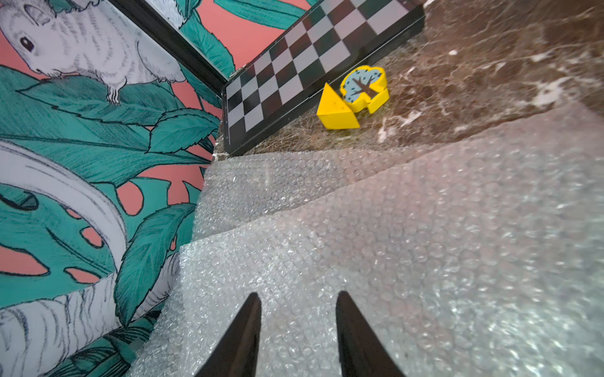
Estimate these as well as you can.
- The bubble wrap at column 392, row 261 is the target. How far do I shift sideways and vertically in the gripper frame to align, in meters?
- The alignment correction needed for the bubble wrap at column 392, row 261 in the gripper's frame is 0.076 m right and 0.041 m down.
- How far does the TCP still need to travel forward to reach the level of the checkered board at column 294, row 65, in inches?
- Looks like 10.7 in.
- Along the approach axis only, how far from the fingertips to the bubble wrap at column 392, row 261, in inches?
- About 2.5 in, forward only.
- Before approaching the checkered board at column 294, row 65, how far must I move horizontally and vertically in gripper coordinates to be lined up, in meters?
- Move the gripper 0.003 m left and 0.091 m up.
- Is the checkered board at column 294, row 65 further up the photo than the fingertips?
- Yes.
